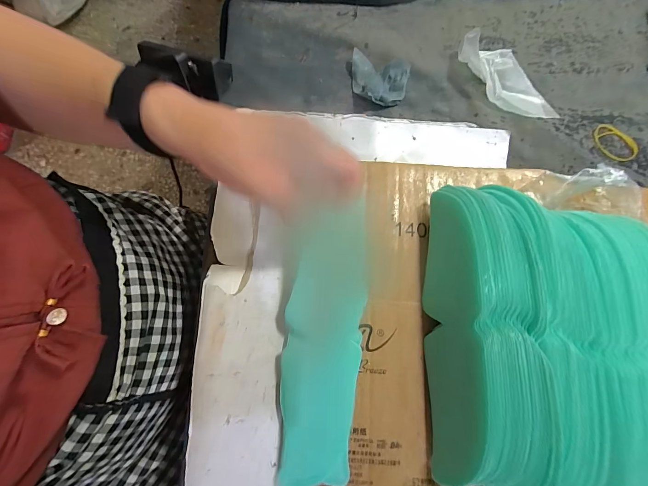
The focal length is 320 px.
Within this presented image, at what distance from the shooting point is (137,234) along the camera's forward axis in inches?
13.54

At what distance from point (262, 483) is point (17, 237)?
0.840 ft

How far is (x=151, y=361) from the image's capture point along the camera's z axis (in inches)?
12.16

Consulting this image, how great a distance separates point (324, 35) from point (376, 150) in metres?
0.15

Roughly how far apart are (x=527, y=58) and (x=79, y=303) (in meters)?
0.50

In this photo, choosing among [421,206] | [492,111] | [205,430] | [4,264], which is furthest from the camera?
[492,111]

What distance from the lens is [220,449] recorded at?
10.59 inches

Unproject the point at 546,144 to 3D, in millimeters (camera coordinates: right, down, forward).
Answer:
(239, -106, 341)

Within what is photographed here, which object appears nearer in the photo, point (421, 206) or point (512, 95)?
point (421, 206)

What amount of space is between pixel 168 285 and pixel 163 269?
0.060 ft

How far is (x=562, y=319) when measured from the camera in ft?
0.80

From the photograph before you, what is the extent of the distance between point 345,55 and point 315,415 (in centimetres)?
37.1

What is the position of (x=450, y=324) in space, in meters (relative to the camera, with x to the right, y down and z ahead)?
(0.106, 0.068, 0.265)

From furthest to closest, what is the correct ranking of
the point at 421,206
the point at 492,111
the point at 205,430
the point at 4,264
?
the point at 492,111
the point at 421,206
the point at 205,430
the point at 4,264

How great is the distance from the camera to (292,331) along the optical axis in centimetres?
28.6

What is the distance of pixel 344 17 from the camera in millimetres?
366

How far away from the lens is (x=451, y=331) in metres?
0.26

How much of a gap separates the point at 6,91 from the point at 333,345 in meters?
0.32

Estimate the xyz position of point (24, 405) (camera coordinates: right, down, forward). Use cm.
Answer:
(-19.8, 10.8, 20.9)

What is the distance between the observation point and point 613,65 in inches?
14.41

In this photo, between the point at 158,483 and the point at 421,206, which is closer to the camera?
the point at 421,206

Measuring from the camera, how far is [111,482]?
0.33 m

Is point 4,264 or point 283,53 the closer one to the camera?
point 4,264
